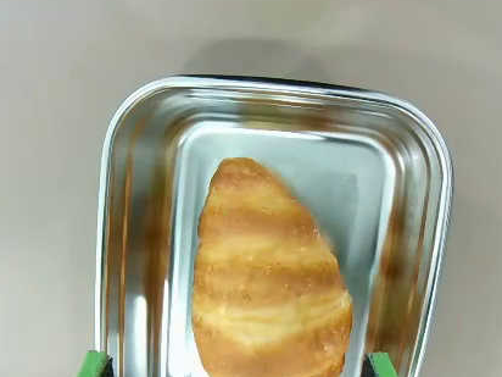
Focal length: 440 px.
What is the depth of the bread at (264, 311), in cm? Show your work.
Physical size ≈ 6.5 cm
Opposite edges: (193, 311), (350, 311)
Size in pixels = 350 − 193 = 157 px
Distance = focal length × physical size ÷ size in pixels = 440 × 6.5 ÷ 157 = 18.2 cm
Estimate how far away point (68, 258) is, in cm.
22.9
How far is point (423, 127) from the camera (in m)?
0.138
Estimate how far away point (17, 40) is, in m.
0.214
